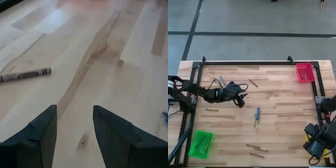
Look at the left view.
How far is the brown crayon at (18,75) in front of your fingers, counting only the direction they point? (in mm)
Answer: The brown crayon at (18,75) is 107 mm ahead.
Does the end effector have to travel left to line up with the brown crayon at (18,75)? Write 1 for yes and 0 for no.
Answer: 1
